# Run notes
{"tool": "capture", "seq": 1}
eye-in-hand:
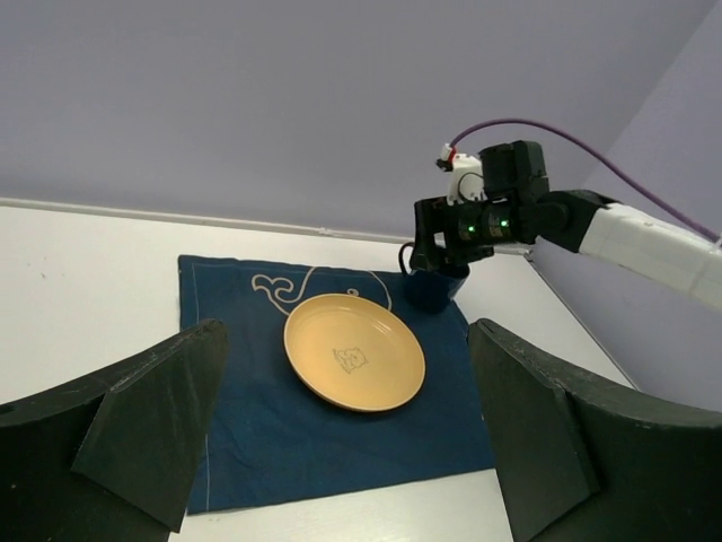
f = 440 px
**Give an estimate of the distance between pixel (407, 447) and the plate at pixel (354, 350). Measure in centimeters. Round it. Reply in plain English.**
It comes to 15 cm.

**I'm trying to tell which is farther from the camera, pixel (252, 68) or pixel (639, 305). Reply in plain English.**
Probably pixel (639, 305).

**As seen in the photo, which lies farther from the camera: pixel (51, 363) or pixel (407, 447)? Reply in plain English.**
Looks like pixel (407, 447).

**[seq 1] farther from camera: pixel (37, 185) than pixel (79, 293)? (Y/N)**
Y

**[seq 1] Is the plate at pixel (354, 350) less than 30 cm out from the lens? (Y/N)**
N

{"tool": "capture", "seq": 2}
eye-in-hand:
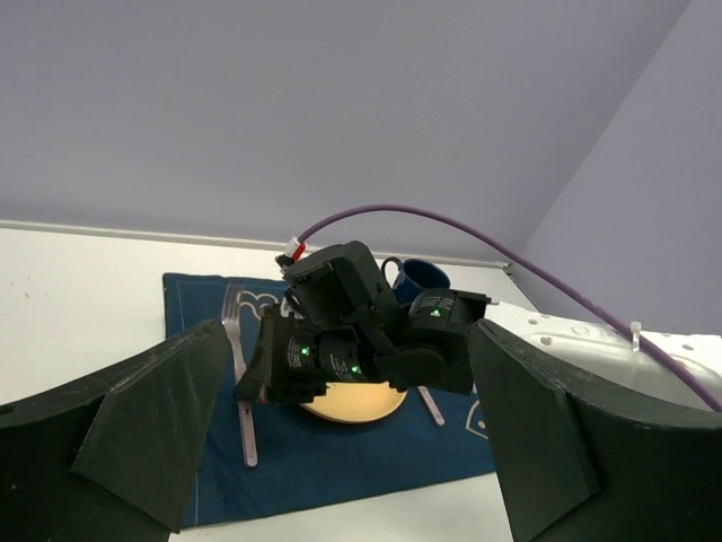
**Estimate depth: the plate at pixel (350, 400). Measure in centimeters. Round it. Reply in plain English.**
The depth is 58 cm.

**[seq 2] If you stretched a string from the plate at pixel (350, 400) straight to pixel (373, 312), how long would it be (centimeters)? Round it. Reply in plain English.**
That's roughly 26 cm.

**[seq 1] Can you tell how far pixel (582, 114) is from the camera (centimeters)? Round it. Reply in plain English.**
About 85 cm.

